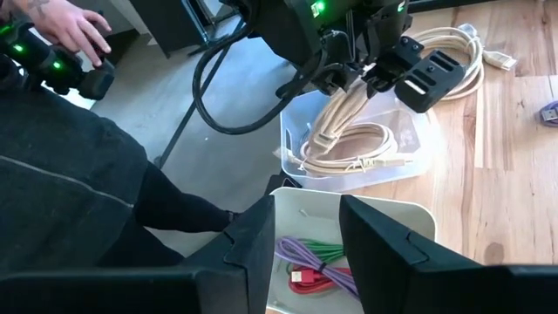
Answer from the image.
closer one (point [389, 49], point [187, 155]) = point [389, 49]
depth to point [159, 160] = 83.6 in
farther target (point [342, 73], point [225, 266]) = point [342, 73]
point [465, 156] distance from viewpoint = 14.7 in
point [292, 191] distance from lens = 14.2 in
